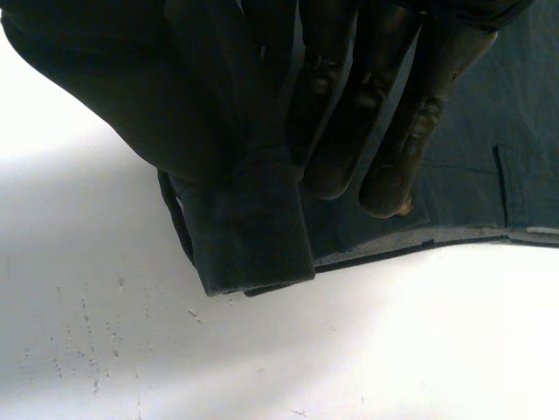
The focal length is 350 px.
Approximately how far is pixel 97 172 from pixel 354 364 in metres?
0.15

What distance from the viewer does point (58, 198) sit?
132mm

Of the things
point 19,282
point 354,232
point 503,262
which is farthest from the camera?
point 503,262

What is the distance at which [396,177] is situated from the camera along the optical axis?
11.2 cm

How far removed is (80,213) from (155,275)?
0.04 m

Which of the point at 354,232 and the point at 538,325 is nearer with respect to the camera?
the point at 354,232

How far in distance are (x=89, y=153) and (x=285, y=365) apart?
125 mm

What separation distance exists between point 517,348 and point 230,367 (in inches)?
7.57

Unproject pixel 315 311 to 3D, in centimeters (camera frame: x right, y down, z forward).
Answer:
(1.9, 5.2, 17.0)

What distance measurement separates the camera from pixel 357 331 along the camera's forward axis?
0.590ft

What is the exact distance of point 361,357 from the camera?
17.8cm

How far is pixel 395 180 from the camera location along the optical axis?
11.2 cm

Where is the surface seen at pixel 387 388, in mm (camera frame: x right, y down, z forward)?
(59, 97, 183)

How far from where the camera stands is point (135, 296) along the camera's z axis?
0.14m

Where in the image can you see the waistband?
[253,246]

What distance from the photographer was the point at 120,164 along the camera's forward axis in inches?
5.49

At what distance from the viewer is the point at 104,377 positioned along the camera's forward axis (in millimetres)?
129

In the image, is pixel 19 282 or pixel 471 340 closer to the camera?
pixel 19 282
